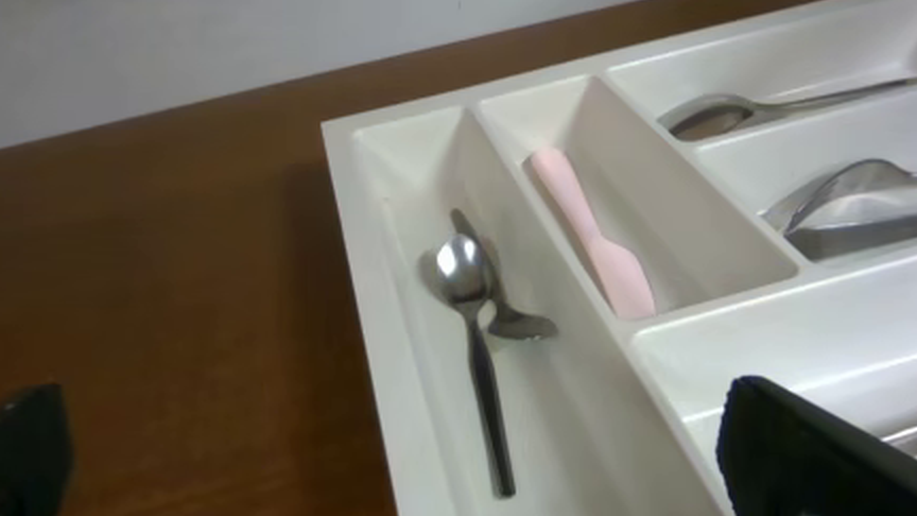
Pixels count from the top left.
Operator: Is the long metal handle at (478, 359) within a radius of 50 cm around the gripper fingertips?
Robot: Yes.
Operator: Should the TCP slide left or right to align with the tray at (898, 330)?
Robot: right
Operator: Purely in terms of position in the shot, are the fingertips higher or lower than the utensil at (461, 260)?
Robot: Lower.
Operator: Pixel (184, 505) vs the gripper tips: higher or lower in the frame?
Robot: Lower.
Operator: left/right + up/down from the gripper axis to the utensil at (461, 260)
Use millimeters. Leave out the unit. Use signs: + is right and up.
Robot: (32, -119)
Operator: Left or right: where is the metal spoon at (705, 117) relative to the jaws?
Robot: right
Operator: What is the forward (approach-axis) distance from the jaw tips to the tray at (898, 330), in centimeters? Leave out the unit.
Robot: 14.9
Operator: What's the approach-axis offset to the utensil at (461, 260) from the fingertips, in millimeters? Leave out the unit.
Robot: 221
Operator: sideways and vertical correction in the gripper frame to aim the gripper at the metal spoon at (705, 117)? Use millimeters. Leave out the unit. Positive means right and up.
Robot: (195, -88)
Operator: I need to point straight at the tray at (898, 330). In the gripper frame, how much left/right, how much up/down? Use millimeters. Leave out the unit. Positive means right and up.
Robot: (202, -105)
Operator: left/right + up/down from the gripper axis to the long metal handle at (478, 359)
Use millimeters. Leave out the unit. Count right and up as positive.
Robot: (37, -144)
